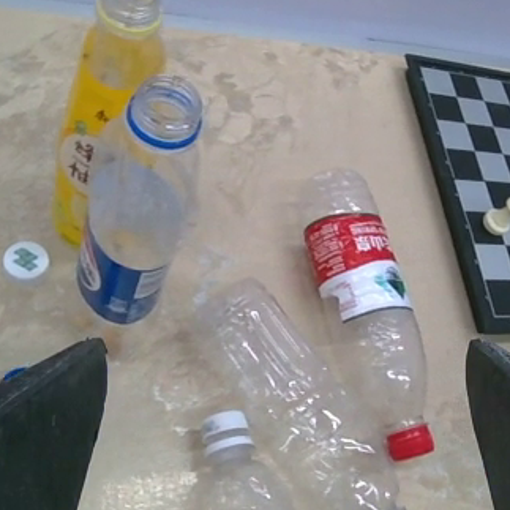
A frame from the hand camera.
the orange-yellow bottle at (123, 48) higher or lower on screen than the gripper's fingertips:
Higher.
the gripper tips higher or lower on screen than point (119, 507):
Higher.
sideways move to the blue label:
Left by 9.7 cm.
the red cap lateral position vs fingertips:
Right by 7.1 cm.
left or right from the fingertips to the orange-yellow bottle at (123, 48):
Left.
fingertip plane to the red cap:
10.2 cm.
